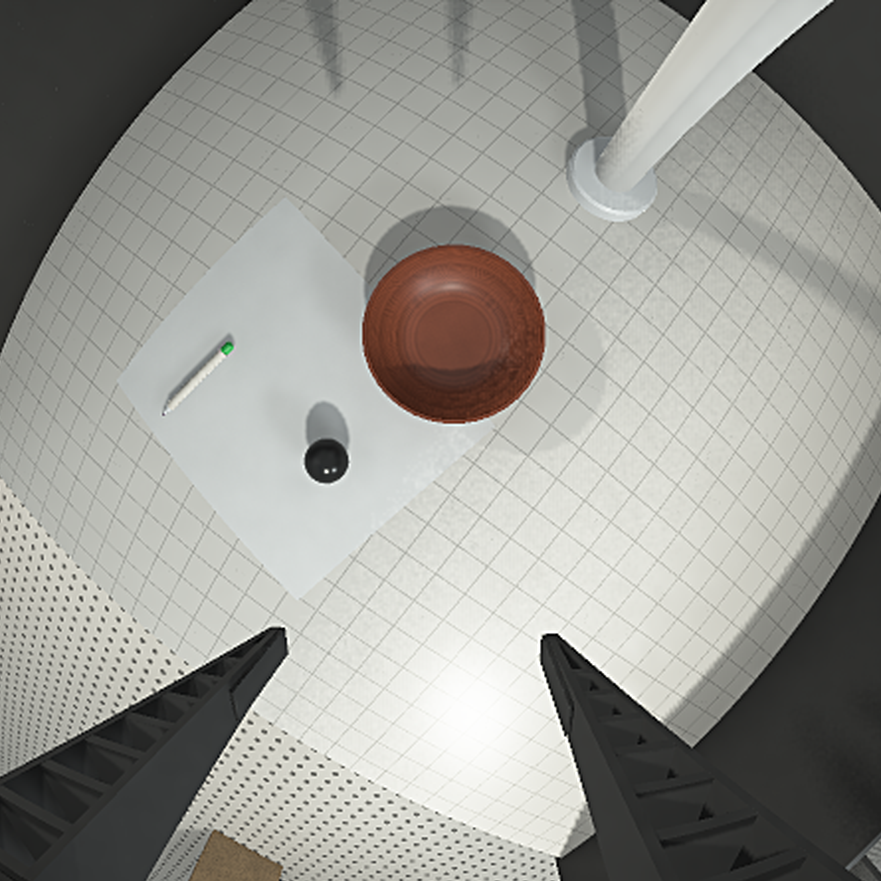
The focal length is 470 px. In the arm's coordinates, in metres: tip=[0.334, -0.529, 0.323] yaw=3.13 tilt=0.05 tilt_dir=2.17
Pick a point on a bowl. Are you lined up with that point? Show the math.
Bowl: at (454, 333)
Spot straight below the gripper: (432, 487)
Offset right in the image ≈ 0.020 m
Offset up in the image ≈ 0.138 m
Image right, in the arm's axes = (cos(yaw), sin(yaw)) = (cos(3.13), sin(3.13)) = (-1.000, 0.012)
Image up, in the arm's axes = (-sin(yaw), cos(yaw)) = (-0.012, -1.000)
Move = offset right × image right + offset up × image up = 0.020 × (-1.000, 0.012) + 0.138 × (-0.012, -1.000) = (-0.022, -0.138) m
Target = tip + move = (0.334, -0.529) + (-0.022, -0.138) = (0.312, -0.667) m
Length of the move = √((-0.022)² + (-0.138)²) = 0.140 m
Lined up (within 0.02 m)? 0.140 ≥ 0.02, so no
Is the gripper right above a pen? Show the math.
Pen: at (198, 377)
Spot straight below the gripper: (432, 487)
Offset right in the image ≈ -0.222 m
Offset up in the image ≈ 0.108 m
Image right, in the arm's axes = (cos(yaw), sin(yaw)) = (cos(3.13), sin(3.13)) = (-1.000, 0.012)
Image up, in the arm's axes = (-sin(yaw), cos(yaw)) = (-0.012, -1.000)
Move = offset right × image right + offset up × image up = -0.222 × (-1.000, 0.012) + 0.108 × (-0.012, -1.000) = (0.221, -0.111) m
Target = tip + move = (0.334, -0.529) + (0.221, -0.111) = (0.555, -0.640) m
Length of the move = √(0.221² + (-0.111)²) = 0.247 m
Lined up (within 0.02 m)? 0.247 ≥ 0.02, so no
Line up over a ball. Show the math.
Ball: at (325, 460)
Spot straight below the gripper: (432, 487)
Offset right in the image ≈ -0.087 m
Offset up in the image ≈ 0.031 m
Image right, in the arm's axes = (cos(yaw), sin(yaw)) = (cos(3.13), sin(3.13)) = (-1.000, 0.012)
Image up, in the arm's axes = (-sin(yaw), cos(yaw)) = (-0.012, -1.000)
Move = offset right × image right + offset up × image up = -0.087 × (-1.000, 0.012) + 0.031 × (-0.012, -1.000) = (0.087, -0.032) m
Target = tip + move = (0.334, -0.529) + (0.087, -0.032) = (0.421, -0.561) m
Length of the move = √(0.087² + (-0.032)²) = 0.093 m
Lined up before moving (within 0.02 m)? 0.093 ≥ 0.02, so no
